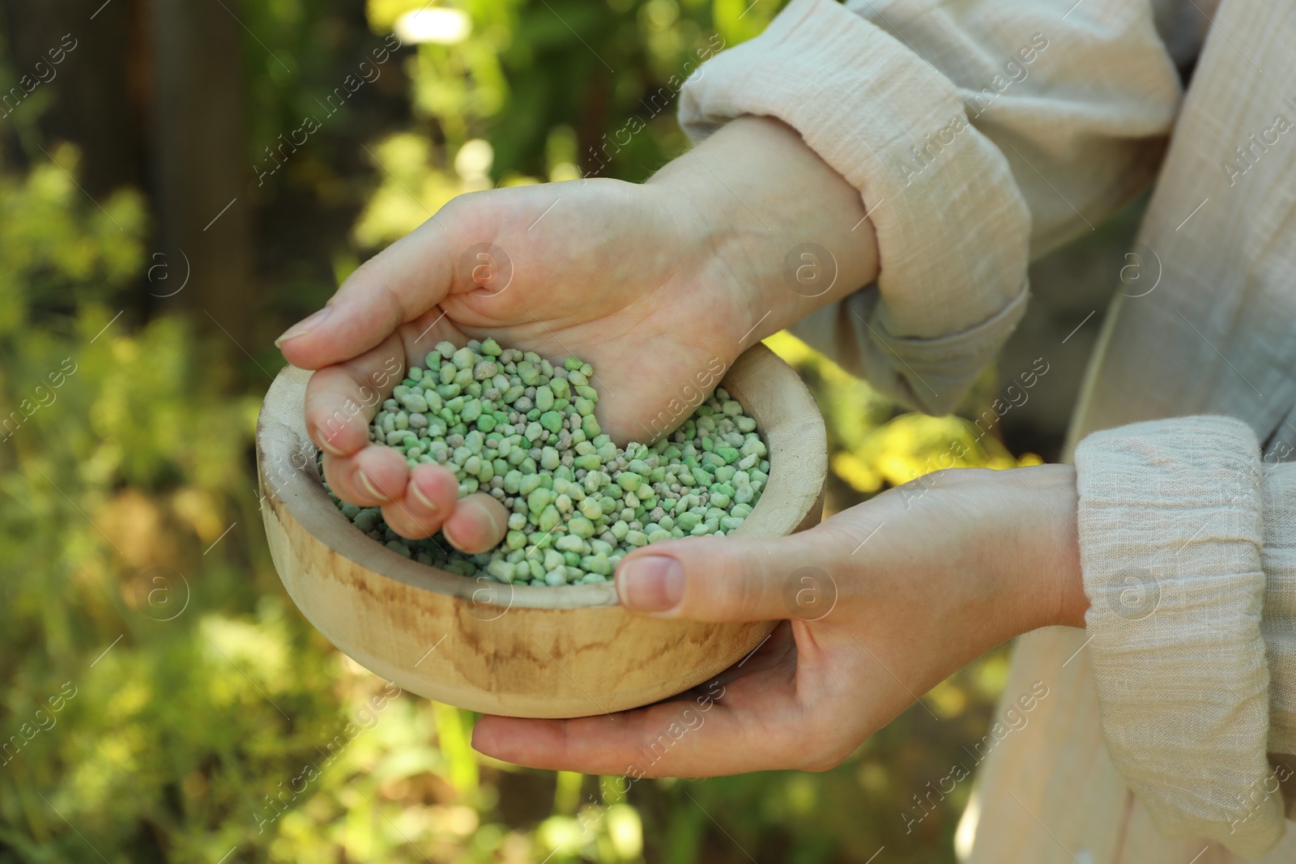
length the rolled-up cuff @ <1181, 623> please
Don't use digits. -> Five inches.
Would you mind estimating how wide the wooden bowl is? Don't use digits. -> Six inches.
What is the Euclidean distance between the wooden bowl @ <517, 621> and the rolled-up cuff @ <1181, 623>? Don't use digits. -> Seven inches.
